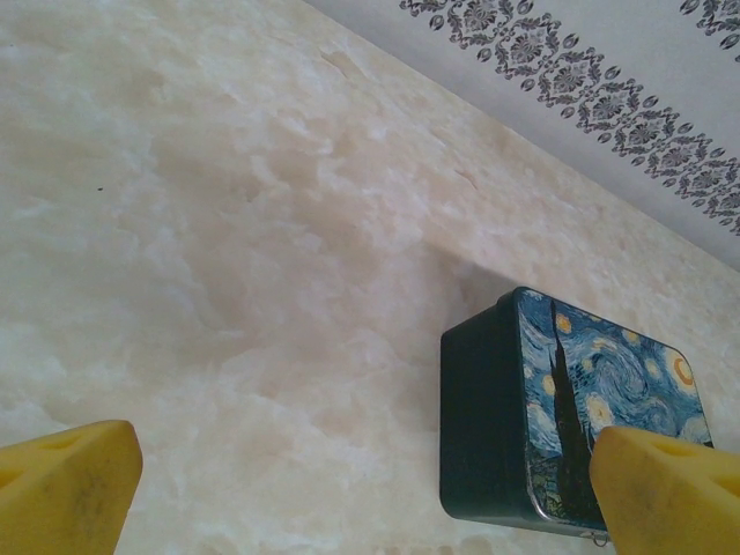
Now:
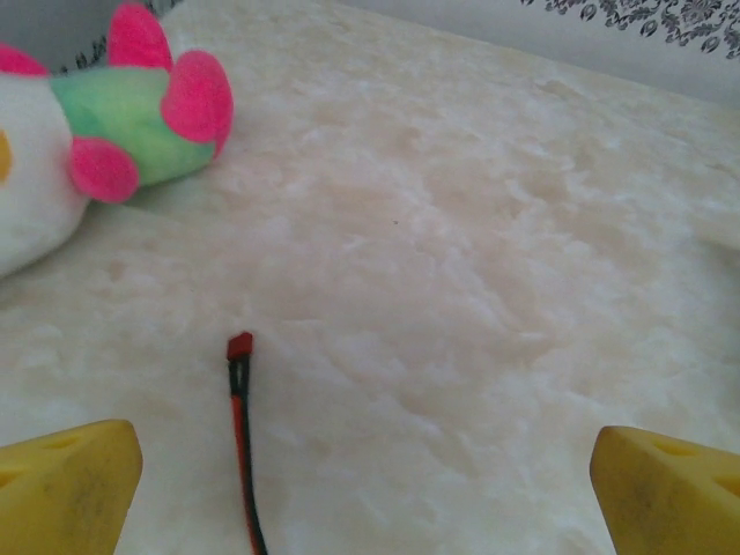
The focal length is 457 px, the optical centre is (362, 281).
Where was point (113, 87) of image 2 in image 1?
out of view
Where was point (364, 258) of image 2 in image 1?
[43, 230]
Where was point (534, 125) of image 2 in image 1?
[304, 98]
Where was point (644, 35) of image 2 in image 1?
[432, 28]
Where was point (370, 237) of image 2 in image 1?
[59, 204]
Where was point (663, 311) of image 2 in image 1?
[372, 313]
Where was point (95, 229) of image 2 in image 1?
out of view
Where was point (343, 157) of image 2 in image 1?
[48, 93]
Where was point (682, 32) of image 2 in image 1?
[463, 36]
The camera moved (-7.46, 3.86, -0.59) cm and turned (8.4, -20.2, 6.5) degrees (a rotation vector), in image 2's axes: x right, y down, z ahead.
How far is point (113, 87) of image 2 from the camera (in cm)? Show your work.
Match in image 1: out of view, so can't triangulate
Depth by eye ≈ 23.7 cm
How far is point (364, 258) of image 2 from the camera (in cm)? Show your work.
Match in image 1: (43, 230)
Lens distortion: small
Corrected for the turn = (43, 230) rotated by (-8.4, 20.2, -6.5) degrees = (242, 323)
Parallax in x = 242 - 364 = -122 px
Pixels from centre = 242 - 362 = -120 px
Depth = (focal length · move right - pixels from centre · move ahead) / parallax = (457 · (-7.46) - (-120) · (-0.59)) / (-122) = (-3409.22 - 70.8) / (-122) = -3480.02 / (-122) = 28.5 cm
